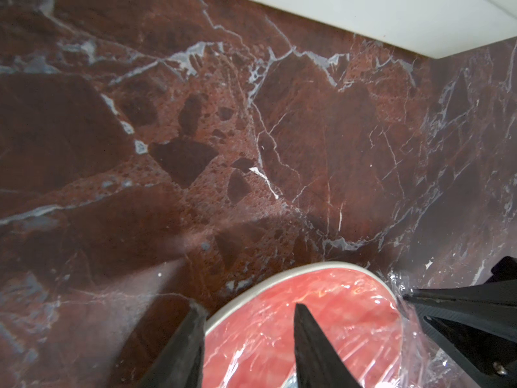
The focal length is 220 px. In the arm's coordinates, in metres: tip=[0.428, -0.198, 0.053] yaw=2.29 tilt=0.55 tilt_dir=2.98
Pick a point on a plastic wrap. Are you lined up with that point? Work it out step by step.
Plastic wrap: pixel (355, 322)
Spot straight below the gripper: (221, 274)
Error right in the picture ≈ 0.095 m
Error up in the picture ≈ -0.046 m
Picture right, in the arm's axes = (cos(yaw), sin(yaw)) = (cos(2.29), sin(2.29)) = (-0.659, 0.752)
Picture up, in the arm's axes = (-sin(yaw), cos(yaw)) = (-0.752, -0.659)
Move = error right · picture right + error up · picture up = 0.095 · (-0.659, 0.752) + (-0.046) · (-0.752, -0.659) = (-0.028, 0.102) m
Goal = tip + move = (0.428, -0.198) + (-0.028, 0.102) = (0.400, -0.096) m
Distance to move = √((-0.028)² + 0.102²) = 0.106 m
Lined up (within 0.02 m)? 0.106 ≥ 0.02, so no
